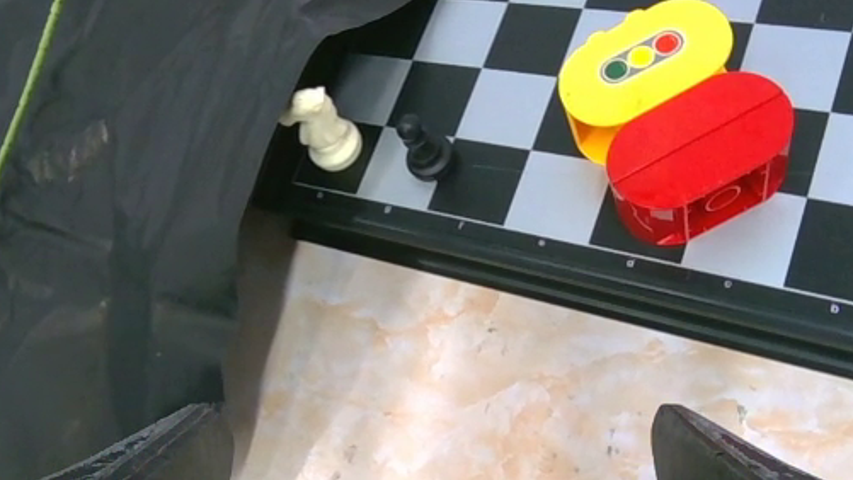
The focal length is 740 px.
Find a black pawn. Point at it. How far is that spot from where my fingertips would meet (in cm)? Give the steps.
Where the fingertips would meet: pixel (435, 420), depth ≈ 14.9 cm
Black pawn: pixel (431, 152), depth ≈ 30.8 cm
Forward = object depth - fingertip depth = 30.8 - 14.9 = 15.9 cm
Right of the fingertips ≈ -0.6 cm
Down from the fingertips ≈ -9.0 cm
Total distance = √(forward² + right² + down²) = √(15.9² + (-0.6)² + (-9.0)²) = 18.3 cm
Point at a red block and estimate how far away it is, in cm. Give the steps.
Location: (702, 150)
Edges: (617, 203), (792, 110)
Apparent size = √((792 - 617)² + (203 - 110)²) = 198 px
Real size ≈ 6.4 cm
Distance = focal length × real size / apparent size = 740 × 6.4 / 198 = 23.9 cm
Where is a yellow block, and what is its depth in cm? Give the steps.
Location: (647, 58)
Edges: (568, 121), (715, 7)
Apparent size = √((715 - 568)² + (121 - 7)²) = 186 px
Real size ≈ 6.6 cm
Distance = focal length × real size / apparent size = 740 × 6.6 / 186 = 26.3 cm
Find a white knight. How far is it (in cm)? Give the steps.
Location: (331, 138)
Edges: (293, 95), (352, 164)
Apparent size = √((352 - 293)² + (164 - 95)²) = 91 px
Real size ≈ 4.0 cm
Distance = focal length × real size / apparent size = 740 × 4.0 / 91 = 32.5 cm
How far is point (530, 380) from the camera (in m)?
0.315
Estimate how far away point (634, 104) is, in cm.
26.0
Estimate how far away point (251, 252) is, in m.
0.382
